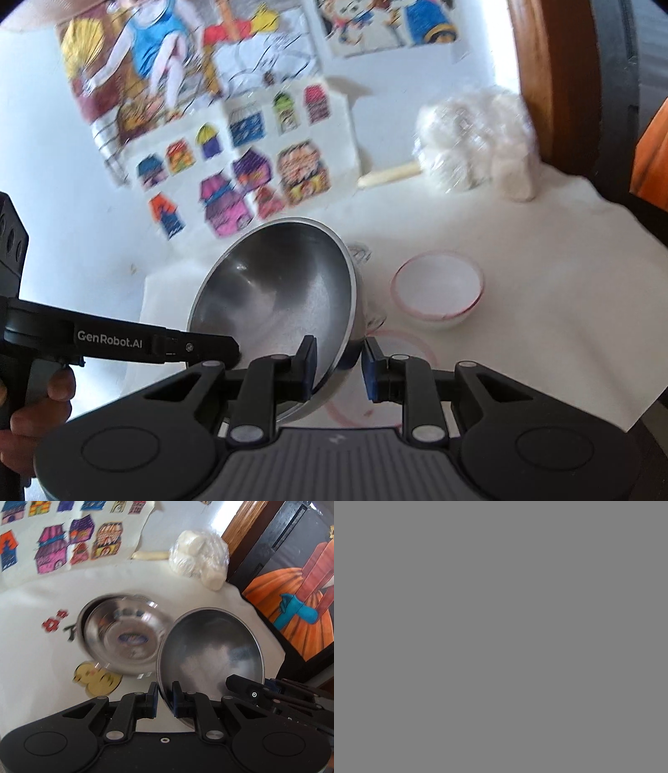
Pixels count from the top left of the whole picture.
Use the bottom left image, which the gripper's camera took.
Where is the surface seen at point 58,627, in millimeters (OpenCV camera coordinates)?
(-183, -18, 246)

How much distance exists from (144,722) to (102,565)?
0.37 meters

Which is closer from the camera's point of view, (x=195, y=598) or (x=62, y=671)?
(x=62, y=671)

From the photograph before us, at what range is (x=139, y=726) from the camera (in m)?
0.21

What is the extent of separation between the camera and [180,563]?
1.546 feet

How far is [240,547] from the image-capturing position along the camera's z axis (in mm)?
586

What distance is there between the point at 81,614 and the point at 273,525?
0.88 meters

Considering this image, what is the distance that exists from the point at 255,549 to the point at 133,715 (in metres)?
0.90

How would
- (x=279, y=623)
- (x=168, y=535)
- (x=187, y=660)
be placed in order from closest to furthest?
(x=187, y=660)
(x=168, y=535)
(x=279, y=623)

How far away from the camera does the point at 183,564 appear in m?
0.47

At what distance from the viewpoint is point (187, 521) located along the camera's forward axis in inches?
18.92

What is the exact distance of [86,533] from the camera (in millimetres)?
297

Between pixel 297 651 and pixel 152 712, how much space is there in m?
1.07

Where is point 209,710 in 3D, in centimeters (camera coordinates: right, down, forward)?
(2.2, 3.7, 7.9)

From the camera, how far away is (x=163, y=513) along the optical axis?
39.2 cm

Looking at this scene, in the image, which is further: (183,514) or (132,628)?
(183,514)

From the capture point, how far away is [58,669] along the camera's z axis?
0.683ft
